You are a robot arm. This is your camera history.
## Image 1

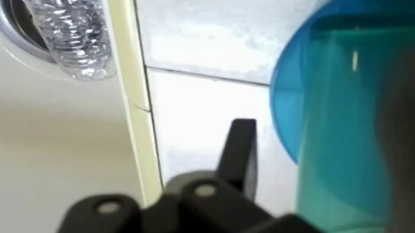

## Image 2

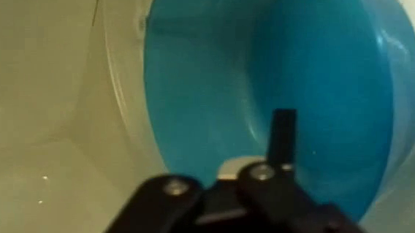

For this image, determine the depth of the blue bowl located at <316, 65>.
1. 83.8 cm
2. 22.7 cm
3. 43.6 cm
2
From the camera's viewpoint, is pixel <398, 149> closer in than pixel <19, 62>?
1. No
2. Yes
2
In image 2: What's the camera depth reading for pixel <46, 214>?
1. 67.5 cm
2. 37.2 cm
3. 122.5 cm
2
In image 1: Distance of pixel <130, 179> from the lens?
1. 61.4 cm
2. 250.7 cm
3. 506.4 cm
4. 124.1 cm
1
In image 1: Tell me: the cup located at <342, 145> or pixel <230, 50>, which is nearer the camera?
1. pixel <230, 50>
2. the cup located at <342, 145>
2
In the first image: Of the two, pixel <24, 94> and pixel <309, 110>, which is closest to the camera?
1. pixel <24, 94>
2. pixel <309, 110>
2
